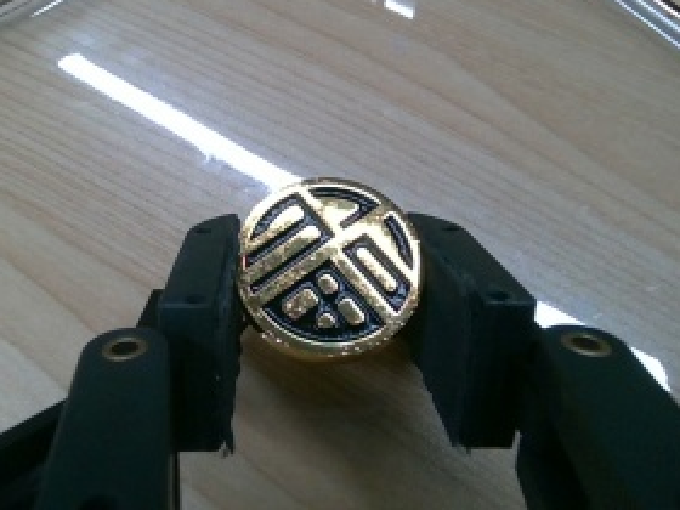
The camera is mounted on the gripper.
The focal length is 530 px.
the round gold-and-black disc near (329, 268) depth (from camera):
8.2 centimeters
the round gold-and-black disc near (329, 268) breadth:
2.8 centimeters
